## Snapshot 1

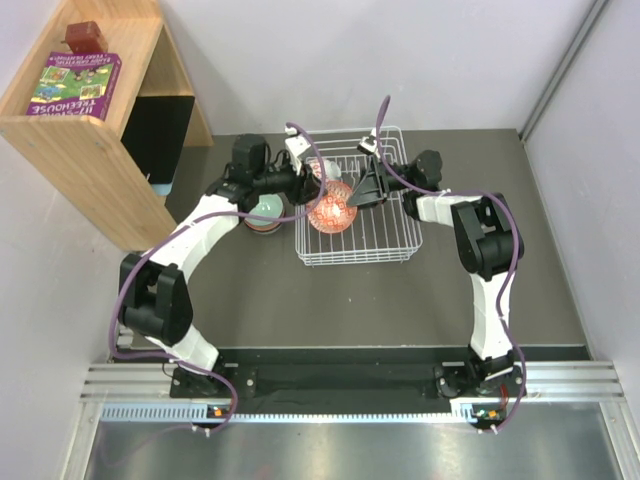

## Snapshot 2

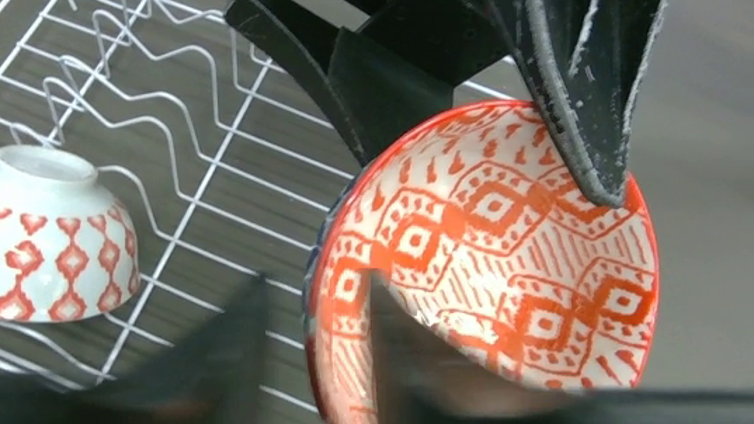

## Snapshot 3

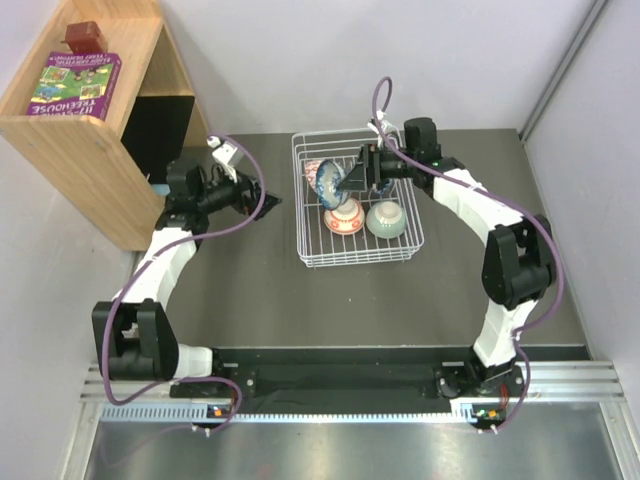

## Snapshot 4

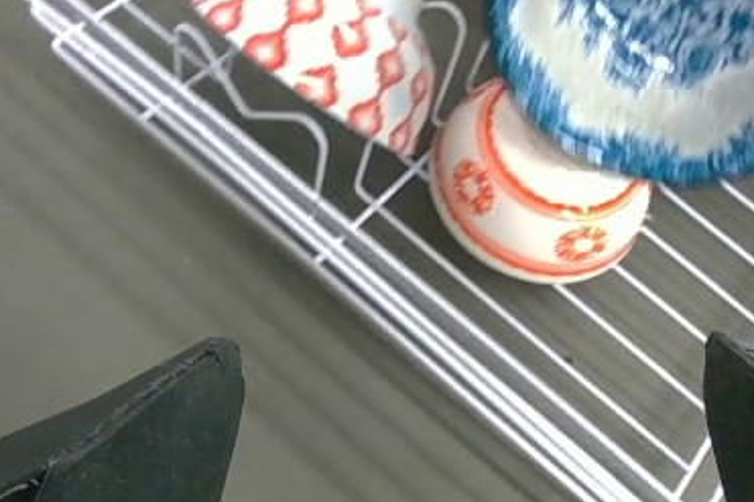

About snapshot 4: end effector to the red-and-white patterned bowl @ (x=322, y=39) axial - 17.4 centimeters
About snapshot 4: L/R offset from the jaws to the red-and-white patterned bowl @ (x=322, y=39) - left: 5.7 centimeters
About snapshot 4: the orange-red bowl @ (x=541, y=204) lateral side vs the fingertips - right
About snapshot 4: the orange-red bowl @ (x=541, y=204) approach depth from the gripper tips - 16.2 centimeters
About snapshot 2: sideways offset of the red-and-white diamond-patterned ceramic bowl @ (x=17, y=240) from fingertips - left: 13.5 centimeters
